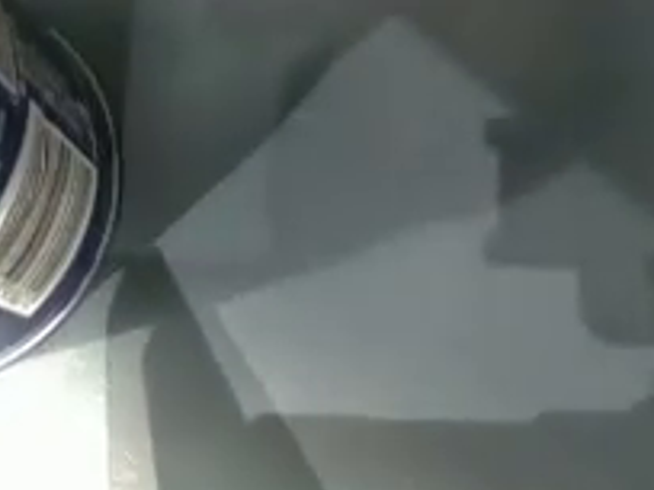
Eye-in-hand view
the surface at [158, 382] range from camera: 18.0 cm
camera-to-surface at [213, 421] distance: 17.8 cm
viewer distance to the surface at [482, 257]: 18.1 cm
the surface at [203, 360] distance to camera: 18.0 cm
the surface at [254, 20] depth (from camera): 19.1 cm
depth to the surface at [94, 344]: 18.2 cm
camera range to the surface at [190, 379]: 18.0 cm
